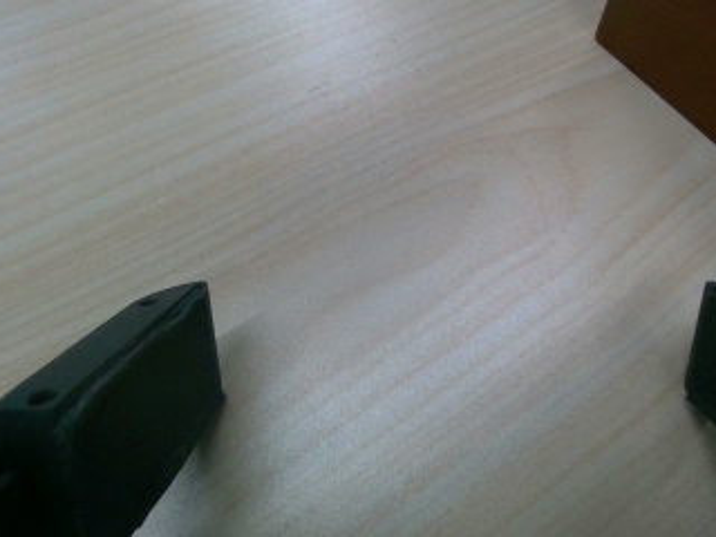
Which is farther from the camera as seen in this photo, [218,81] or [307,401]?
[218,81]

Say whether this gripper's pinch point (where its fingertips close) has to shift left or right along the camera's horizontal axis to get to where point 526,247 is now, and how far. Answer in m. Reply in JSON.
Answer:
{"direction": "right", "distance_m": 0.020}

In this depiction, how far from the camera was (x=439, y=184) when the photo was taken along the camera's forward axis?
0.122m

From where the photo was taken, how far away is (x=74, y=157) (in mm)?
132

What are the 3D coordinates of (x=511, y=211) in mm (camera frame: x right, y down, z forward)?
(38, -14, 118)

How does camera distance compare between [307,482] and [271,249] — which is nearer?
[307,482]

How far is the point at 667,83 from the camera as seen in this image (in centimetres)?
12.8

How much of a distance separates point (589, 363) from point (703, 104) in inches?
3.19

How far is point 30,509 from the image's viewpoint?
0.056m

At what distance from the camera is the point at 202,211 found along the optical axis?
0.123 metres

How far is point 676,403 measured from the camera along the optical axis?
0.312 ft

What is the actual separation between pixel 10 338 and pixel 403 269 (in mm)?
87

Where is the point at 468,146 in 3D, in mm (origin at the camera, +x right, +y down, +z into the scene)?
(30, -33, 127)

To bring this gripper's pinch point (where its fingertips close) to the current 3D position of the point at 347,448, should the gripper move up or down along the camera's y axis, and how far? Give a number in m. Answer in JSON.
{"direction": "down", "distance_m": 0.029}

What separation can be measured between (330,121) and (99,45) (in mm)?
77

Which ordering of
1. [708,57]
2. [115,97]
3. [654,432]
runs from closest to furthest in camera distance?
[654,432]
[708,57]
[115,97]

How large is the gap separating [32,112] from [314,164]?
0.081 m

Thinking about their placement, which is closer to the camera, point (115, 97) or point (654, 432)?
point (654, 432)

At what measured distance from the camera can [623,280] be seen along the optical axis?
0.108m

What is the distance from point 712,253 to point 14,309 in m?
0.163

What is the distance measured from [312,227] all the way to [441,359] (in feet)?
0.145

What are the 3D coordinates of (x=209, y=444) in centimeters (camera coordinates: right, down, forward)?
(-2.7, 3.3, 9.2)

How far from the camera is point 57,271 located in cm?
11.8

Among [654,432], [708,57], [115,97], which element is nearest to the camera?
[654,432]

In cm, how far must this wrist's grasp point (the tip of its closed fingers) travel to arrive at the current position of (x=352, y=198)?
3.4

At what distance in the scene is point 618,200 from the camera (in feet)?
0.386

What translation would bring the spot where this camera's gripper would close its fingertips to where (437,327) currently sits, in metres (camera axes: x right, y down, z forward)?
(-0.003, 0.007, -0.005)
